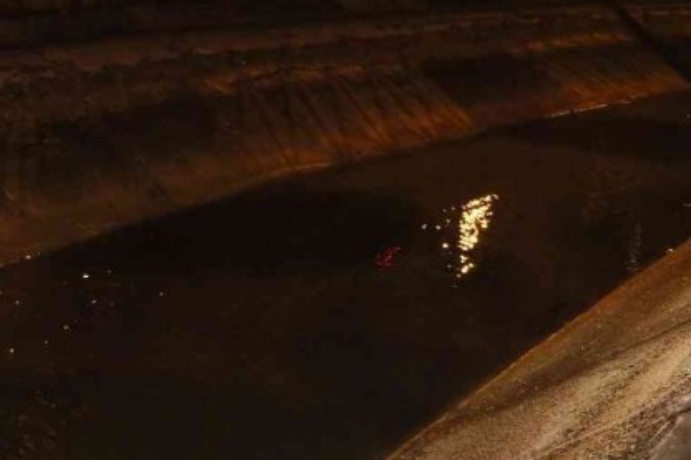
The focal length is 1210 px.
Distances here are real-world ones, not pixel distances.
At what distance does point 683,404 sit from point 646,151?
54.4 ft

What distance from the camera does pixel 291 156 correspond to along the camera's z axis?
2040cm

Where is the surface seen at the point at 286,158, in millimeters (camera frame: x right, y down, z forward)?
(-956, -1166, 20293)

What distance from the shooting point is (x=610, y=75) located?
30182mm

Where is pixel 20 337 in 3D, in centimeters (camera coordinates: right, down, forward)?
(-336, 113, 1290)

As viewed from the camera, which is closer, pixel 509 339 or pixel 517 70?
pixel 509 339

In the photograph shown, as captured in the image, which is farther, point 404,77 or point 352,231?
point 404,77

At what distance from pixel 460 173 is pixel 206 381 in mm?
10197

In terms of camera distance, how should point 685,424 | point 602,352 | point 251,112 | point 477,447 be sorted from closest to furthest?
point 685,424, point 477,447, point 602,352, point 251,112

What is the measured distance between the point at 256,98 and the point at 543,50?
10478 millimetres

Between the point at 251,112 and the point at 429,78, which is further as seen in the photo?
the point at 429,78

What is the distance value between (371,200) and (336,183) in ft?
3.51

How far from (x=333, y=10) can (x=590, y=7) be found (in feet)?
32.7

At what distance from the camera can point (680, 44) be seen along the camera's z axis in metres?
34.1

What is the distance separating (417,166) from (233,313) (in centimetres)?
830

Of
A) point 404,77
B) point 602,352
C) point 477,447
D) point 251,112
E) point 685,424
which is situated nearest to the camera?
point 685,424

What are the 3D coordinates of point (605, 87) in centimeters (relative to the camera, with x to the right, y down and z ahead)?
(635, -349, 2952)

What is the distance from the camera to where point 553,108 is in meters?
27.3

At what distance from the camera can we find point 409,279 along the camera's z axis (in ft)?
50.2

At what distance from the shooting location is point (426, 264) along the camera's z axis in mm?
15956

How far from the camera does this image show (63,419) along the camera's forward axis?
36.3 ft

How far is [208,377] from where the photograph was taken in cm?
1205

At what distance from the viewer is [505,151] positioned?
23.2m
